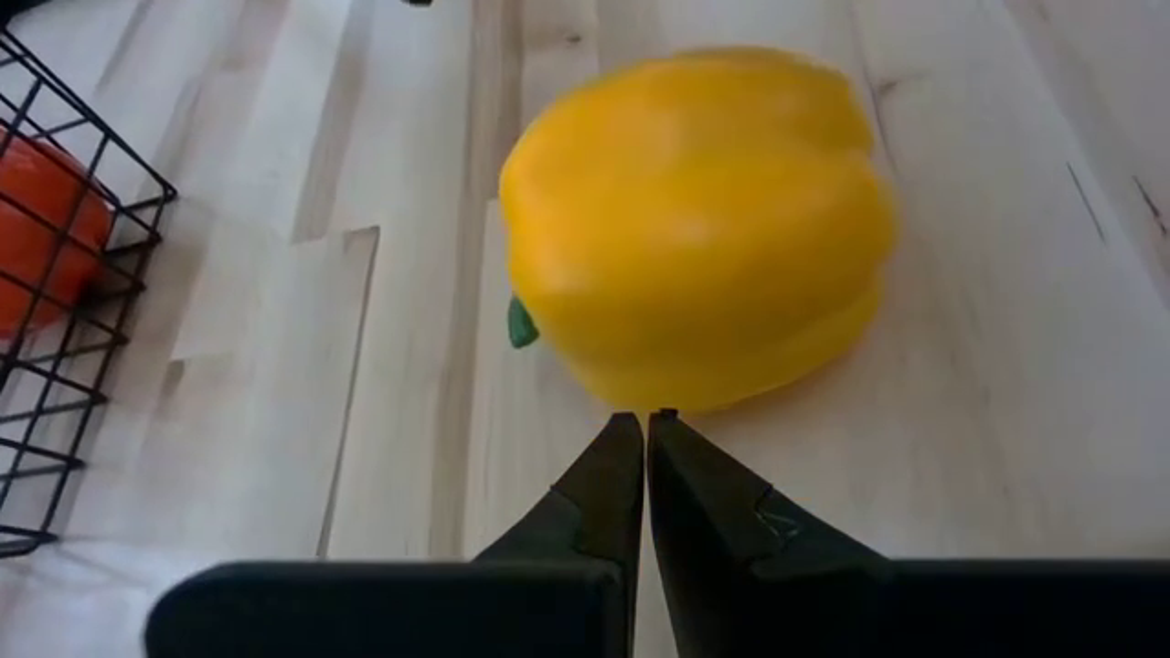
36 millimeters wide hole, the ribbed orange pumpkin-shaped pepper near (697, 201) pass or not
No
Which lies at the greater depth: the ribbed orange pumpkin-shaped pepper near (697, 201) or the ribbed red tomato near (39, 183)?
I think the ribbed red tomato.
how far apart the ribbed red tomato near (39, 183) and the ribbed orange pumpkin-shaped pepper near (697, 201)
Looks like 25.9 centimeters.
